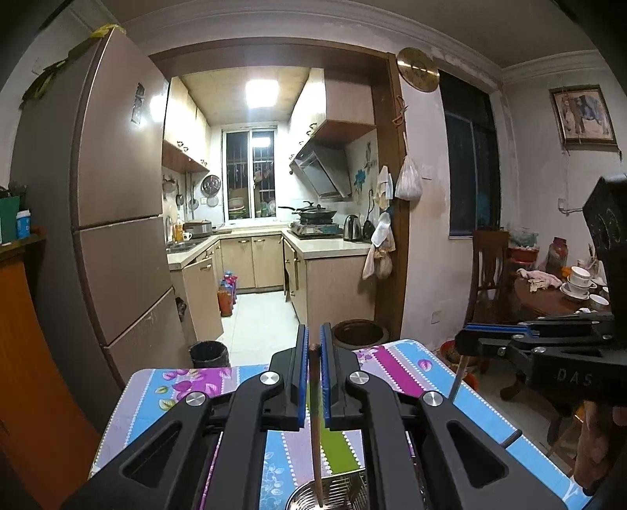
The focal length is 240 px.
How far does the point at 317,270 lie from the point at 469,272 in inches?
46.32

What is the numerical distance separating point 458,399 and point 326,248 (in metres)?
1.314

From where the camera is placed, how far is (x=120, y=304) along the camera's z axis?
588 mm

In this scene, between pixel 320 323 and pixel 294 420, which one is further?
pixel 320 323

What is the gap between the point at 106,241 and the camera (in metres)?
0.531

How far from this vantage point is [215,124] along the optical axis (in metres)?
2.747

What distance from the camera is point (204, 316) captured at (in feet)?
5.448

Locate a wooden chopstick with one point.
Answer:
(316, 424)

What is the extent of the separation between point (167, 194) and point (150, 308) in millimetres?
2000

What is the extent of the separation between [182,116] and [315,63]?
1.248 metres

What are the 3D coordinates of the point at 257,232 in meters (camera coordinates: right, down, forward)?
(-0.664, -0.424, 2.863)

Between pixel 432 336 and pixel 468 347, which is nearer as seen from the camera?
pixel 468 347

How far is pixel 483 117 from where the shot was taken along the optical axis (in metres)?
1.406

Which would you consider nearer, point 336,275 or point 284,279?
point 336,275

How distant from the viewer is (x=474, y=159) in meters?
1.458

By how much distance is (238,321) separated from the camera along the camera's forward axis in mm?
2298

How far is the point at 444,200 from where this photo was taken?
136.5 cm

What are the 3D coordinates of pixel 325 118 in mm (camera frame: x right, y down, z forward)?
(85, -972, 1365)
